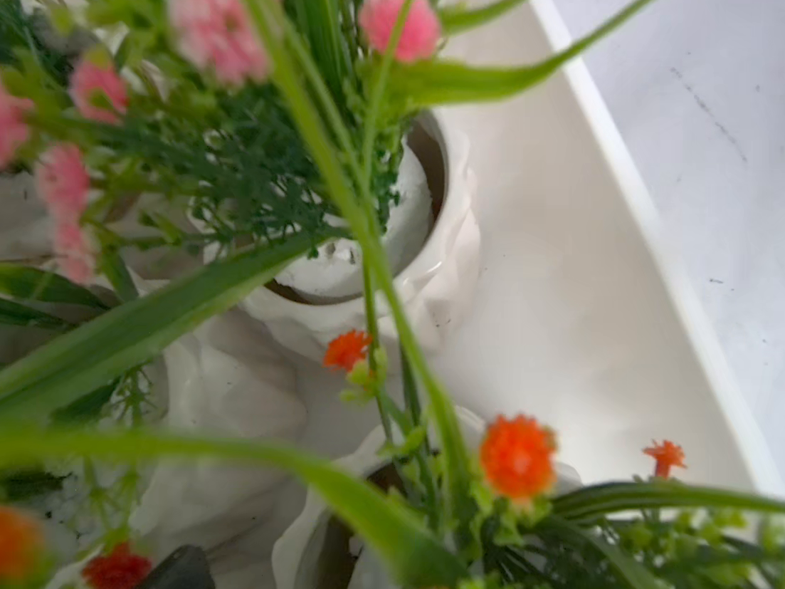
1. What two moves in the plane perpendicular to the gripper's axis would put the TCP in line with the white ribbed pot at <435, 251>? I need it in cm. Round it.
0 cm to the right, 4 cm up
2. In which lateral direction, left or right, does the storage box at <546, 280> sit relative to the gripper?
right
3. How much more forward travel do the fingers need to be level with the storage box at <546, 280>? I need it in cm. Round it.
12 cm
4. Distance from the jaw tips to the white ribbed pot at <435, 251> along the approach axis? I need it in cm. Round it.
6 cm
